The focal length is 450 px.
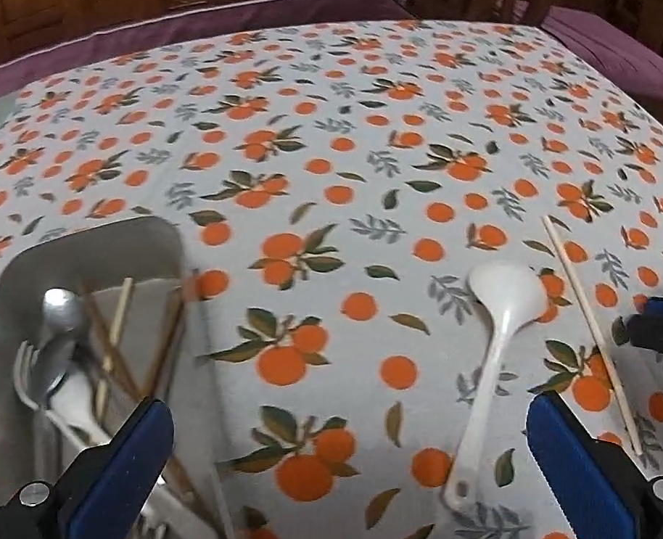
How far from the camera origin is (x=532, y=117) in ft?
1.41

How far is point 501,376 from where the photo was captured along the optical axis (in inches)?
9.38

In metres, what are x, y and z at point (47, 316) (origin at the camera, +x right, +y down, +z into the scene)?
(-0.189, 0.031, 0.252)

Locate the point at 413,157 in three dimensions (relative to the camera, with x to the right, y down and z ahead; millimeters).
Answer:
(69, -96, 369)

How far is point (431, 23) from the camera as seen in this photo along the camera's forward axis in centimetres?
61.6

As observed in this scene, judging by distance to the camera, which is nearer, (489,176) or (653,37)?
(489,176)

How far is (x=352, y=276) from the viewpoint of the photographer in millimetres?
286

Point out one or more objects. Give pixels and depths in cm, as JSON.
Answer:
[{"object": "spoon", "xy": [489, 360], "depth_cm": 24.1}]

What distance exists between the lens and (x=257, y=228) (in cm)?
31.4

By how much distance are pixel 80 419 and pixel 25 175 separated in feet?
0.99

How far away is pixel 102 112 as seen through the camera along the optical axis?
440mm

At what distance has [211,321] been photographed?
263 millimetres

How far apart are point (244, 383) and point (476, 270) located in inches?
6.22

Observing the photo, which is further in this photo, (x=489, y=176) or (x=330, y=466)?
(x=489, y=176)

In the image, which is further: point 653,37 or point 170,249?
point 653,37

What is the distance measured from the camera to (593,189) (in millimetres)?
352

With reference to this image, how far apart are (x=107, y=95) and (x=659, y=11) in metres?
1.50

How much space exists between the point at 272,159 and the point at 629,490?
1.147ft
